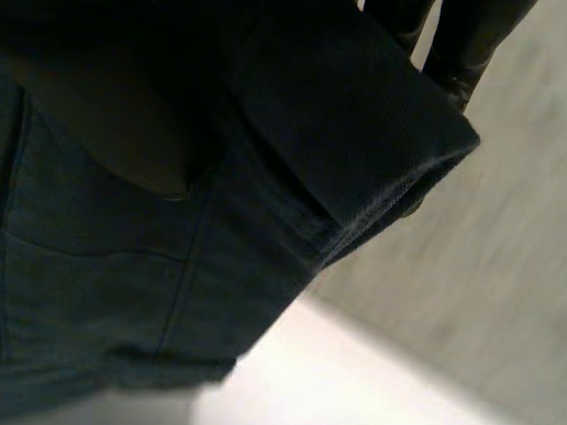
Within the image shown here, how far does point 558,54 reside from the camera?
54.2 cm

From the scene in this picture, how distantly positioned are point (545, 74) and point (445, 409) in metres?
0.430

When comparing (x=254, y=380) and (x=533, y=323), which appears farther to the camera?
(x=533, y=323)

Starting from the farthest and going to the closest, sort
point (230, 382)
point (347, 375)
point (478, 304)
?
point (478, 304) → point (347, 375) → point (230, 382)

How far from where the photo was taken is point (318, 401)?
1.472ft

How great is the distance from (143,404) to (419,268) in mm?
439

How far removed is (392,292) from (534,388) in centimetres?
21.7

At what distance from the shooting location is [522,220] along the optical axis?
57.7cm

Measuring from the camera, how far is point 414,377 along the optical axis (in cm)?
56.0

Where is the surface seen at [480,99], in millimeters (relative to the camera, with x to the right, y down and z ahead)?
(266, -153, 590)

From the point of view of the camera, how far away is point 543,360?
0.577 m

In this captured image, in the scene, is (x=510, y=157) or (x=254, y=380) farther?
(x=510, y=157)

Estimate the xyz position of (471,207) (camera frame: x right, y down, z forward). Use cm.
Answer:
(26.1, -0.8, 60.9)

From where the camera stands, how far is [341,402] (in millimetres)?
460

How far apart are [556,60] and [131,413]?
2.017ft

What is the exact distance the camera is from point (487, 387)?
0.604 meters

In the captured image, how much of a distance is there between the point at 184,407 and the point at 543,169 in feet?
1.672

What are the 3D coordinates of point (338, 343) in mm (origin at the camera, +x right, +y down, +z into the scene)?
(72, 171, 574)

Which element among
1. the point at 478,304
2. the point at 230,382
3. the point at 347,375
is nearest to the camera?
the point at 230,382

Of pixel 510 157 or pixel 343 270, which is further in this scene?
pixel 343 270

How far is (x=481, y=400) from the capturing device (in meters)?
0.565

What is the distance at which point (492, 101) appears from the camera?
1.919 feet

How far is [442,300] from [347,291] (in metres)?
0.147
